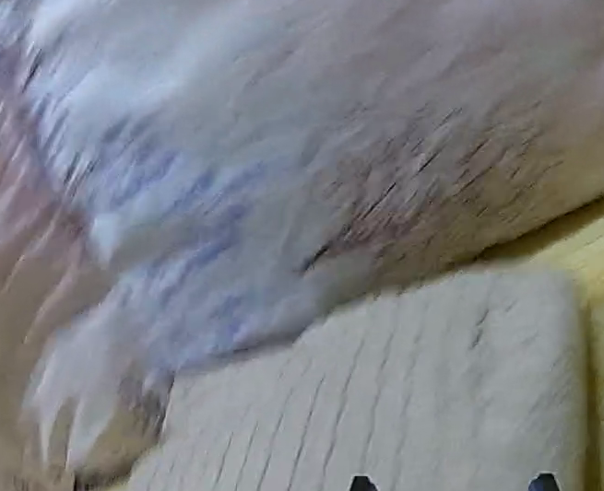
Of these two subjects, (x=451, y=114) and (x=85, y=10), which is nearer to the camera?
(x=451, y=114)

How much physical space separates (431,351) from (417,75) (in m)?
0.117

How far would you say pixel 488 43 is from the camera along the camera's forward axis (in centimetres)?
21.8

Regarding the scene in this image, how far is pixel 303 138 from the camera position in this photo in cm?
26.0

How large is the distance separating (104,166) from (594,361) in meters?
0.278

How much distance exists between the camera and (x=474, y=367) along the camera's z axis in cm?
18.4

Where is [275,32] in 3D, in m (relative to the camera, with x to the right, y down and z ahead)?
(-0.016, -0.097, 0.247)

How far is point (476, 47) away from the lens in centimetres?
22.1

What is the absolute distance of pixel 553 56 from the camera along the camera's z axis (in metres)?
0.214

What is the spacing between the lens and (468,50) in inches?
8.73

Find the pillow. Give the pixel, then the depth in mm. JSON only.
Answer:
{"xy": [317, 58], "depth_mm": 244}

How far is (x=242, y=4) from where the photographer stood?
0.250 meters

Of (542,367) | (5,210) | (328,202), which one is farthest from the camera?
(5,210)

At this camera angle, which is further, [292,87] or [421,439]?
[292,87]

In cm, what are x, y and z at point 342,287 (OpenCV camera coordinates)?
(2.1, 2.2, 29.4)

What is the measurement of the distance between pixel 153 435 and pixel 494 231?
295mm

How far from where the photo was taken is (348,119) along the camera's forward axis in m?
0.250

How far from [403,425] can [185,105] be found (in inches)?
7.42

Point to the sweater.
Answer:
[382, 399]
